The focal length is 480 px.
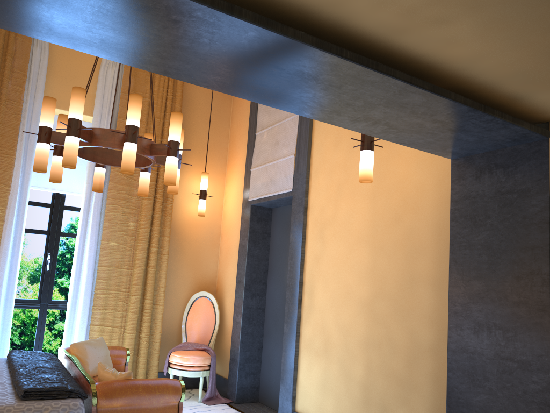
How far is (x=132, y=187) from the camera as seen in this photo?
211 inches

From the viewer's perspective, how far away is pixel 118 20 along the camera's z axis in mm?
1539

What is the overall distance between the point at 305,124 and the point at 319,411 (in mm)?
2595

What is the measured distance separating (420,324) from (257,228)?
259 centimetres

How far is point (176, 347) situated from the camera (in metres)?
5.27

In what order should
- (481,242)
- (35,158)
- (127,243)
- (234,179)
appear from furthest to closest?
(234,179) > (127,243) > (35,158) > (481,242)

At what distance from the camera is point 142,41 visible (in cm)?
167

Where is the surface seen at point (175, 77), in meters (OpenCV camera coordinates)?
(-0.41, -0.57, 1.95)

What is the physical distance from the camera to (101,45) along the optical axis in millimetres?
1721

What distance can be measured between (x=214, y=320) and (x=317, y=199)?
7.03 ft

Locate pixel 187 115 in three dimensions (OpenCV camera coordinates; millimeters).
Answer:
(-1089, -1255, 5944)

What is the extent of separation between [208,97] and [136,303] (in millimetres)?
2722

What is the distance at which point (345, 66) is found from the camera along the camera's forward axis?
5.74 feet

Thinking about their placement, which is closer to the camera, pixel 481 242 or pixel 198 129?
pixel 481 242

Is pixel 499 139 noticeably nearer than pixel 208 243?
Yes

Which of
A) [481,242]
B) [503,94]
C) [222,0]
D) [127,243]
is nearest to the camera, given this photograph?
[222,0]

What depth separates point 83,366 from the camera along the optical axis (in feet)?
11.6

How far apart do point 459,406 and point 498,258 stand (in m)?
0.83

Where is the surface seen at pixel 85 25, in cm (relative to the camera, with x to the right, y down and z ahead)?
(-63, -64, 158)

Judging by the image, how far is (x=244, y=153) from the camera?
5782 millimetres

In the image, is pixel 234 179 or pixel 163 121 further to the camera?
pixel 234 179

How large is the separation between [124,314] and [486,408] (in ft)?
12.8

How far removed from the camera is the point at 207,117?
6084 mm
